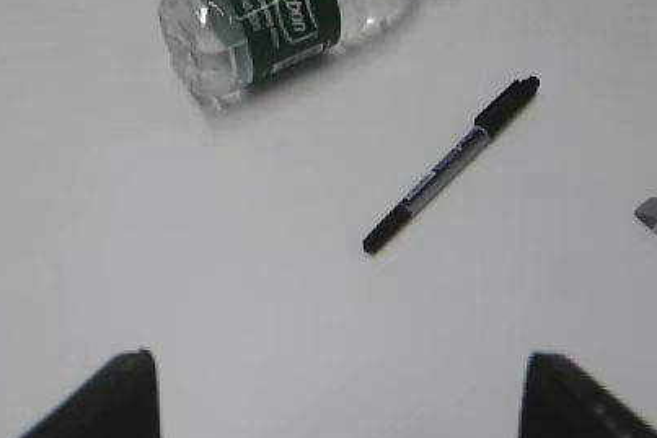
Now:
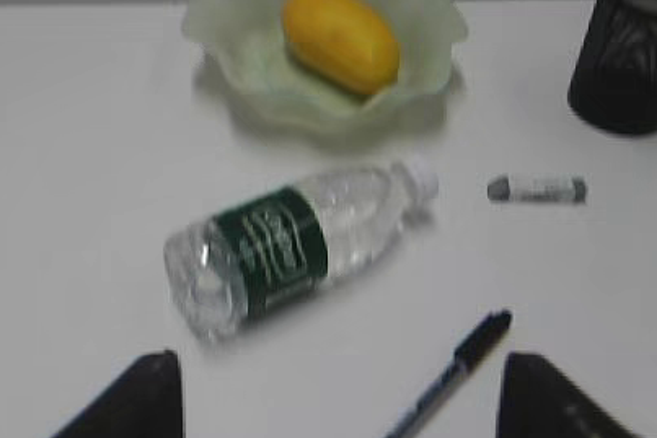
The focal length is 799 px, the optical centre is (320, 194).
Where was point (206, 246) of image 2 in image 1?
[205, 6]
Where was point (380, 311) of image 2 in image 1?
[396, 80]
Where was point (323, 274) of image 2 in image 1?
[335, 38]
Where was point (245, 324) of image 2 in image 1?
[251, 92]
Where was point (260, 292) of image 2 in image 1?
[266, 57]
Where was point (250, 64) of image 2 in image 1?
out of view
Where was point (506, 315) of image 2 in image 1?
[533, 80]
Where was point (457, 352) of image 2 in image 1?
[478, 119]
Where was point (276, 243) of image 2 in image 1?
[283, 4]
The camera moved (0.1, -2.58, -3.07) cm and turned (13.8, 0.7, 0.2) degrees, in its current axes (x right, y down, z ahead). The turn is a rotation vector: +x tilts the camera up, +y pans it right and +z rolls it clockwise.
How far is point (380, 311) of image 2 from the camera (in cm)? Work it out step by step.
In image 1: (396, 80)
Lens distortion: small
With the camera's turn undone = (396, 80) rotated by (-13.8, -0.7, -0.2) degrees = (386, 273)
Disparity in y = 273 - 311 = -38 px
Pixels from centre = 273 - 194 = 79 px
Depth = (focal length × move down - pixels from centre × move ahead) / disparity = (799 × (-2.58) - 79 × (-3.07)) / (-38) = (-2061.42 - (-242.53)) / (-38) = -1818.89 / (-38) = 47.9 cm
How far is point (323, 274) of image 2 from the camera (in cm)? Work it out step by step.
In image 1: (335, 38)
Lens distortion: small
With the camera's turn undone = (335, 38) rotated by (-13.8, -0.7, -0.2) degrees = (325, 232)
Disparity in y = 232 - 274 = -42 px
Pixels from centre = 232 - 194 = 38 px
Depth = (focal length × move down - pixels from centre × move ahead) / disparity = (799 × (-2.58) - 38 × (-3.07)) / (-42) = (-2061.42 - (-116.66)) / (-42) = -1944.76 / (-42) = 46.3 cm
